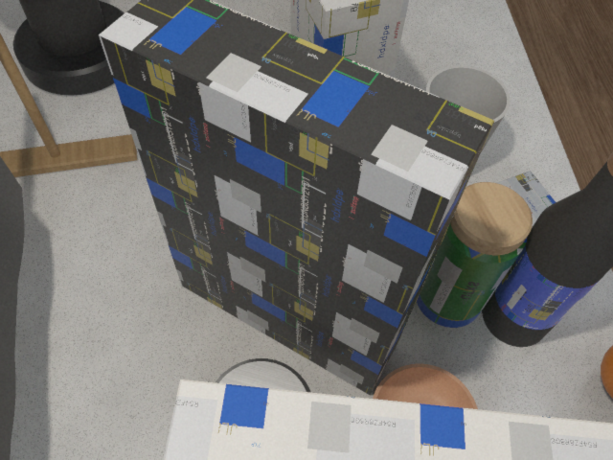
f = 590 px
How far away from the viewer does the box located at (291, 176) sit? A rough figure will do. 12 inches
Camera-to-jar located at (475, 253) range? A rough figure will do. 16 inches
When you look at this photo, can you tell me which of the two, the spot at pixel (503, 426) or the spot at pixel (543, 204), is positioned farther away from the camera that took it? the spot at pixel (543, 204)
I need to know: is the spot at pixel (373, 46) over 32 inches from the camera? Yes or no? no
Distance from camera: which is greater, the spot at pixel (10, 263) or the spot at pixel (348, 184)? the spot at pixel (10, 263)
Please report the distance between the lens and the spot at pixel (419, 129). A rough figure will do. 11 inches
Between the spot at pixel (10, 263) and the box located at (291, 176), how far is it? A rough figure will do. 9 inches
